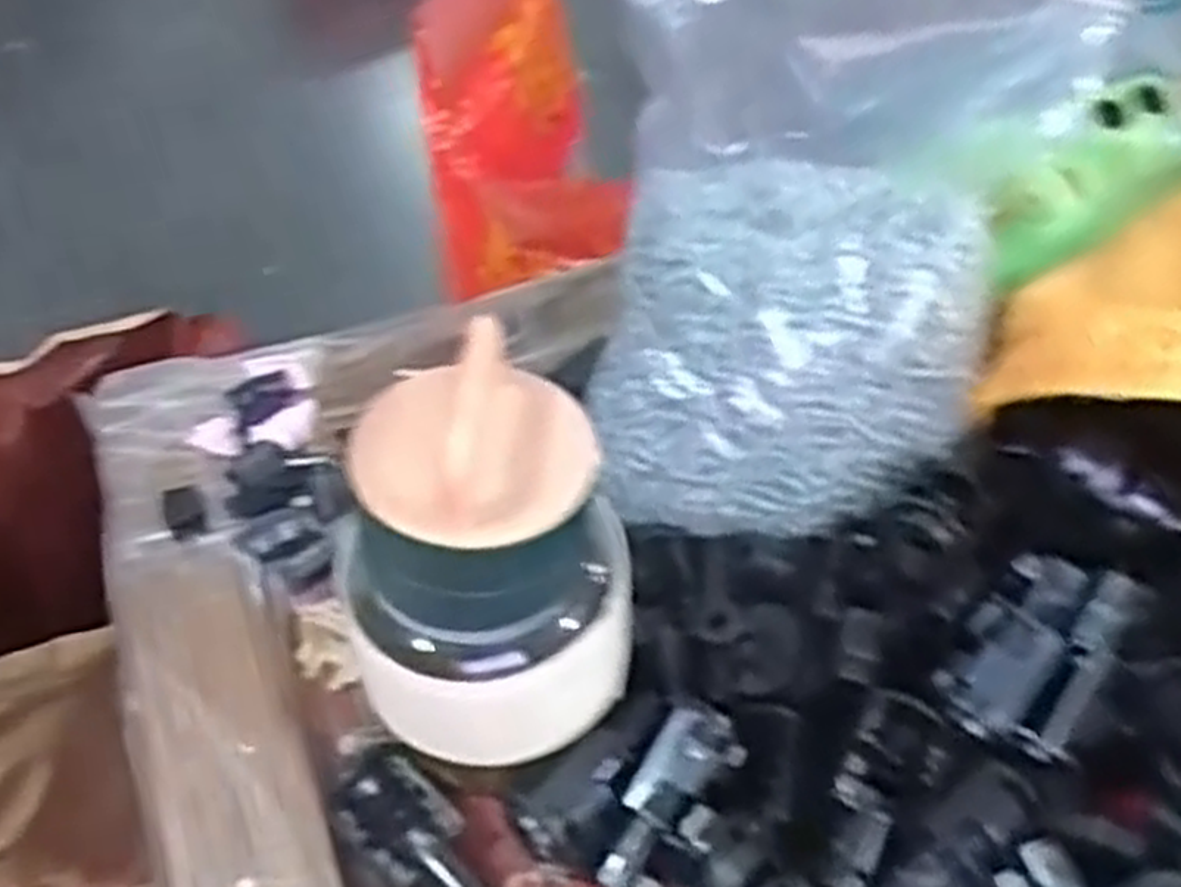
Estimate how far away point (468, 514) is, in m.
0.275
